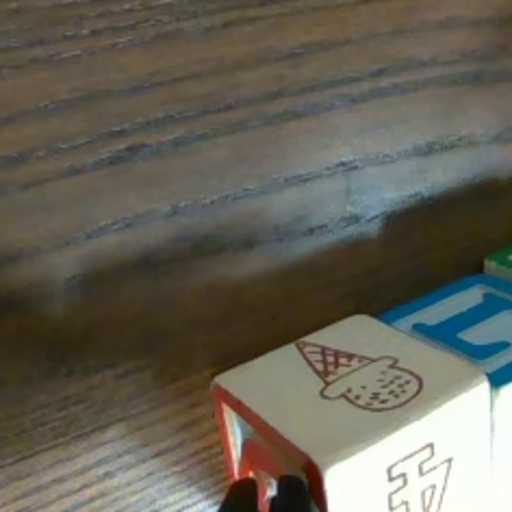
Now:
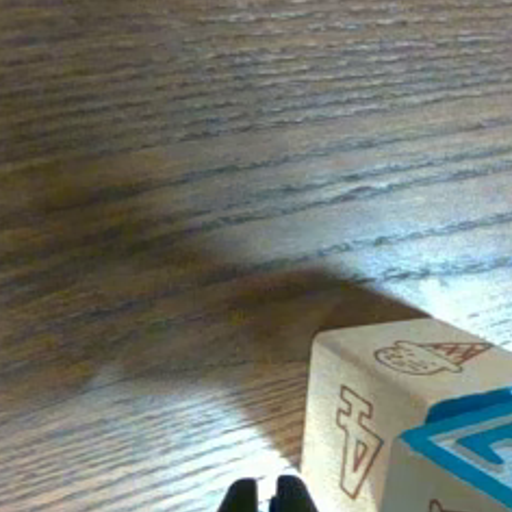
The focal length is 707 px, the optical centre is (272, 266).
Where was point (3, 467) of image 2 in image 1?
out of view
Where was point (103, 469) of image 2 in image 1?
out of view
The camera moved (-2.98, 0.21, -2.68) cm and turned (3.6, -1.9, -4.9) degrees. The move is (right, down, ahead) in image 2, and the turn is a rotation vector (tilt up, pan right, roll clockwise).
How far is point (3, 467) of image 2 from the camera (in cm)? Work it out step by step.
Same point in image 1: out of view, so can't triangulate
Depth ~ 10.4 cm
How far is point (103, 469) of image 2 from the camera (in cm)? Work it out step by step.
Same point in image 1: out of view, so can't triangulate
Depth ~ 11.2 cm
